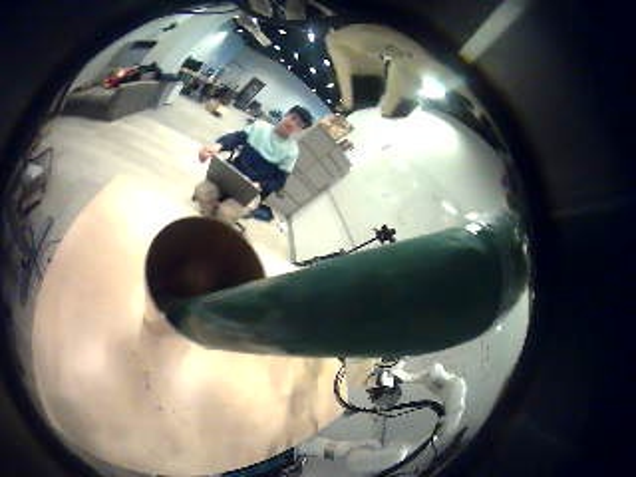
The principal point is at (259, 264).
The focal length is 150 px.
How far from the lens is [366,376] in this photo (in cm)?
21.9

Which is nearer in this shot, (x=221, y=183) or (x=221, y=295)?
(x=221, y=295)

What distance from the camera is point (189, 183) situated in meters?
1.370

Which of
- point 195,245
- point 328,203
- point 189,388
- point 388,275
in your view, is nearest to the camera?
point 388,275

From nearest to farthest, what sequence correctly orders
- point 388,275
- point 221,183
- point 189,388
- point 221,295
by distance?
point 388,275
point 221,295
point 189,388
point 221,183

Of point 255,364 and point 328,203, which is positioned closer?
point 255,364

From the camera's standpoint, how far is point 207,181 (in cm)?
77.1

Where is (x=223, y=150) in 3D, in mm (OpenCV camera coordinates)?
(-258, -768, 821)

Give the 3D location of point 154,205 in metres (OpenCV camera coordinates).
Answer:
(-0.306, -0.167, 0.344)

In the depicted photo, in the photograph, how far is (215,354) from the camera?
0.315 meters

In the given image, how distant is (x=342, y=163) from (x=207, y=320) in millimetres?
2390

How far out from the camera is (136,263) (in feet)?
0.886

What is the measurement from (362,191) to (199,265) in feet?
6.578

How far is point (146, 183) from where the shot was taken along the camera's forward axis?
3.317 feet

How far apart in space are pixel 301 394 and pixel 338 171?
241.3 centimetres

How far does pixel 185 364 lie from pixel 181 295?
7.29 inches

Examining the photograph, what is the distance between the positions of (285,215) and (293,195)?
40.4 centimetres

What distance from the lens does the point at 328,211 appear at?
1802 millimetres

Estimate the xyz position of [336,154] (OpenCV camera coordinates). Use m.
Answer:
(0.980, -1.456, 1.531)

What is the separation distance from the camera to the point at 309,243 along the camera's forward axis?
1878 millimetres

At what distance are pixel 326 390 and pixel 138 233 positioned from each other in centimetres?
91.7

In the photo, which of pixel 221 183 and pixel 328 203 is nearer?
pixel 221 183

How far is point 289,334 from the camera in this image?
0.042 m
